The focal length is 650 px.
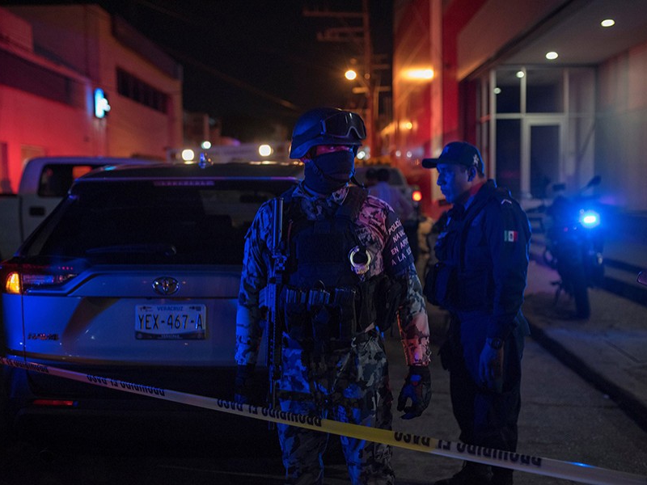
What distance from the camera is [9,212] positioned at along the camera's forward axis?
10137 mm

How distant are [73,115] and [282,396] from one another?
1071 inches

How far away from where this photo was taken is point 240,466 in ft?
12.7

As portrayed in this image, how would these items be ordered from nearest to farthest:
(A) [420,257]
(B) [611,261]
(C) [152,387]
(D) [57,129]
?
1. (C) [152,387]
2. (B) [611,261]
3. (A) [420,257]
4. (D) [57,129]

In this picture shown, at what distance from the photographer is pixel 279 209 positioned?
2501mm

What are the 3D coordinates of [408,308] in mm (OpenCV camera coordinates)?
(343, 267, 2626)

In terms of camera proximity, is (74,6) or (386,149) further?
(386,149)

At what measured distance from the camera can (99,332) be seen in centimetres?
320

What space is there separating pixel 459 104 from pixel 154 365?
17.8 m

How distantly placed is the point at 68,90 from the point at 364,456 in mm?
27704

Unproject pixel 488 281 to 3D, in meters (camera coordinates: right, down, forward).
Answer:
(0.85, 0.20, 3.34)

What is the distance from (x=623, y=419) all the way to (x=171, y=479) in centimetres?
320

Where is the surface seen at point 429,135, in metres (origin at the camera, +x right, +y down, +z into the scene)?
(3.94, -3.96, 23.94)

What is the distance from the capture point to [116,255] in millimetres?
3282

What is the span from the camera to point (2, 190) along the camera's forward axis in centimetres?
2084

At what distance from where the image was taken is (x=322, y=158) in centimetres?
252

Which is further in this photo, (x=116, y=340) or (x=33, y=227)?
(x=33, y=227)

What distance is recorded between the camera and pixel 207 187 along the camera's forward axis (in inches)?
139

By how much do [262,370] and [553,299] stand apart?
6.53 m

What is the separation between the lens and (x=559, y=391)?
5.36 m

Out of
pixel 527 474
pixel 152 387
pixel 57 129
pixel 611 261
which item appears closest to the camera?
pixel 152 387

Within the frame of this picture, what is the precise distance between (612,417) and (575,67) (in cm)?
1290
